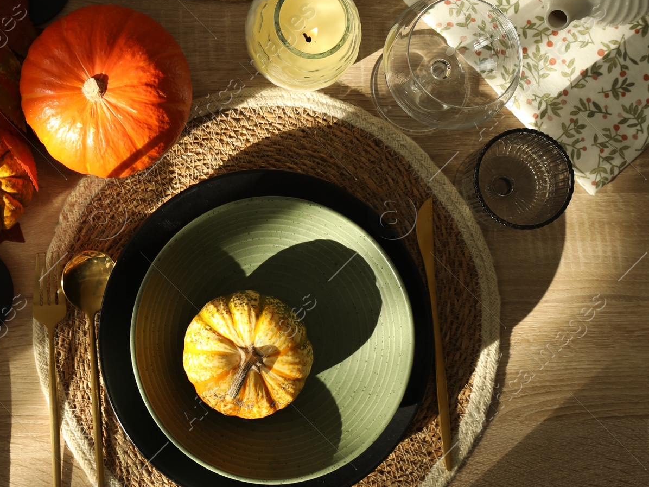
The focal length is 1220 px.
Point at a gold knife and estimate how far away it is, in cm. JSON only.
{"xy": [440, 369], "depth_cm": 98.7}
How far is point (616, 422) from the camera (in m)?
1.009
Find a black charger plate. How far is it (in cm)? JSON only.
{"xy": [123, 318], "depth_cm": 96.0}
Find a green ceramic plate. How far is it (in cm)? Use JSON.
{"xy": [331, 322], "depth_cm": 97.9}
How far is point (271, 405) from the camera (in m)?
0.936
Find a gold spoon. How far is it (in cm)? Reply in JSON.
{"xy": [89, 299], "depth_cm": 97.6}
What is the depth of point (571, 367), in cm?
101.1
